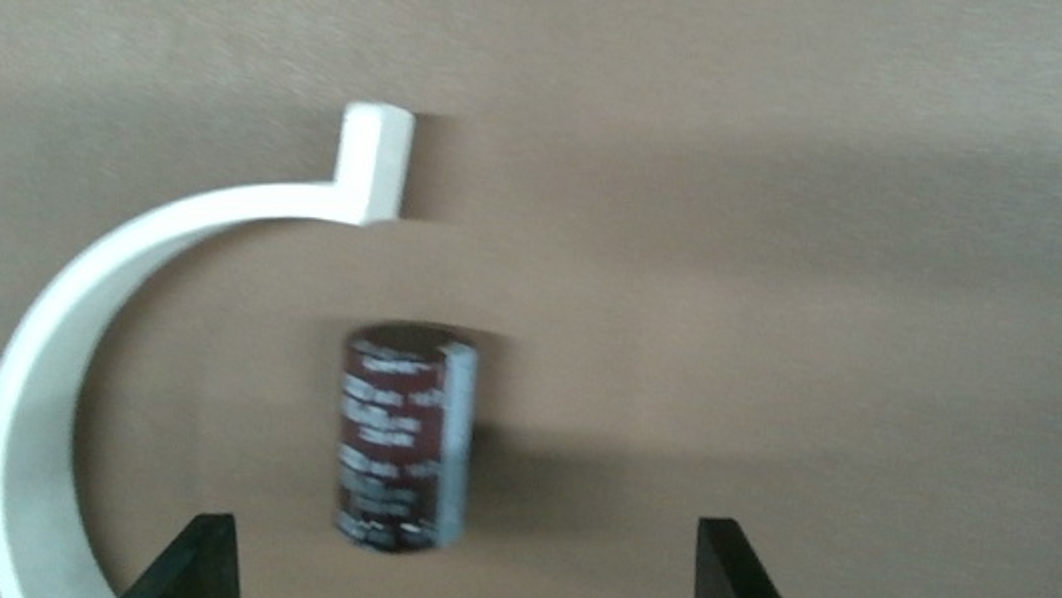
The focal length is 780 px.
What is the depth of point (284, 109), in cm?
18.4
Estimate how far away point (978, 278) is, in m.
0.177
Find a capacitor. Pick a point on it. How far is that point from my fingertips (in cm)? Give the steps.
Where the fingertips would meet: at (466, 561), depth ~ 16.4 cm
Capacitor: at (403, 435), depth ~ 16.7 cm
Ahead = object depth - fingertip depth = 16.7 - 16.4 = 0.3 cm
Right of the fingertips ~ -1.4 cm
Down from the fingertips ~ -2.6 cm
Total distance = sqrt(ahead**2 + right**2 + down**2) = sqrt(0.3**2 + (-1.4)**2 + (-2.6)**2) = 3.0 cm
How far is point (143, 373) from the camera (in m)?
0.201
